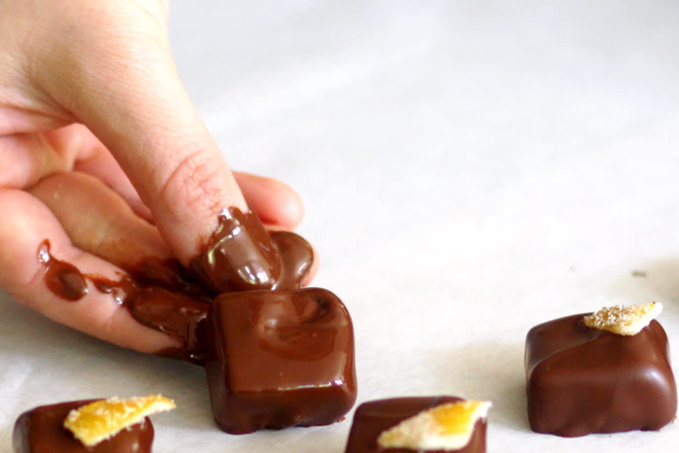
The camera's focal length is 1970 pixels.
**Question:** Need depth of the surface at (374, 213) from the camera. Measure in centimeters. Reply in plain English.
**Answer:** The surface at (374, 213) sits about 44.8 centimetres away.

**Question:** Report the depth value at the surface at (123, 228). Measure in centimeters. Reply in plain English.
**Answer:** About 41.1 centimetres.

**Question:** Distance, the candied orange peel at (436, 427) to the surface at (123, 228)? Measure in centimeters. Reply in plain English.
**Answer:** Somewhere around 9.3 centimetres.

